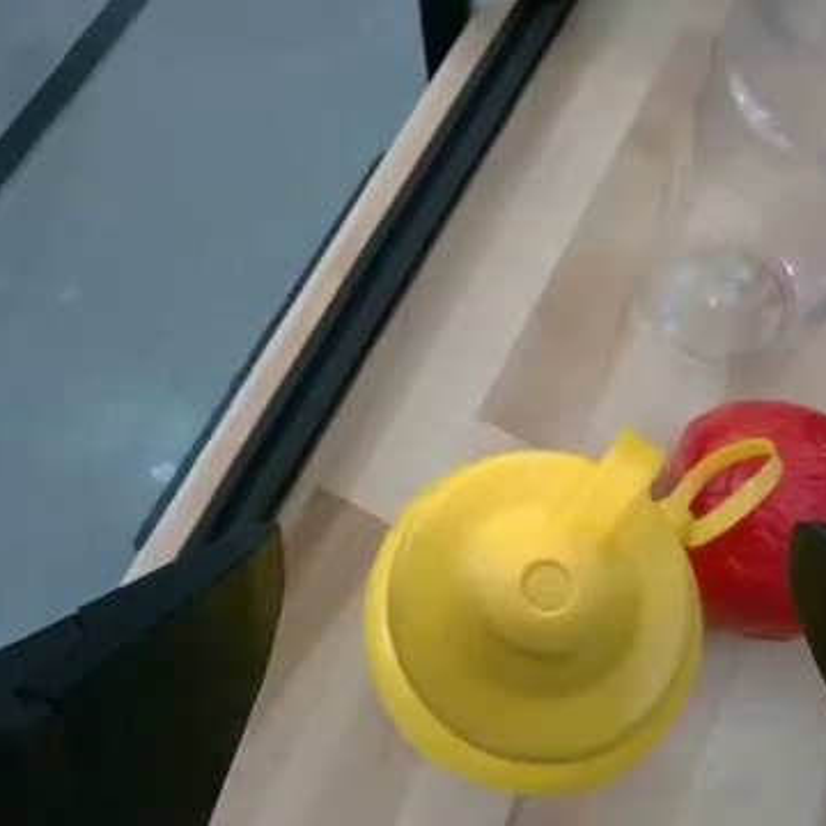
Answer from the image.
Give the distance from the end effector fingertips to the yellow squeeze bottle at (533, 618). The gap is 0.013 meters.
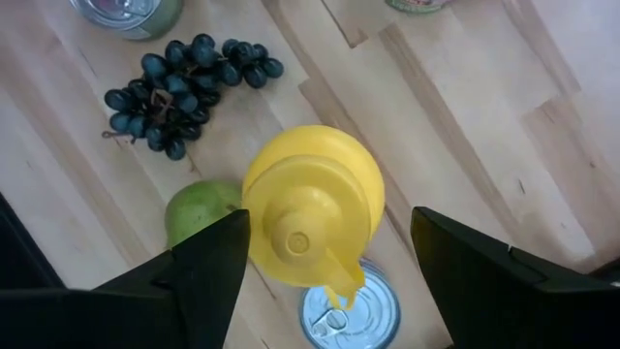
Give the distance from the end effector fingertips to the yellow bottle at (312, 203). The gap is 0.013 meters.
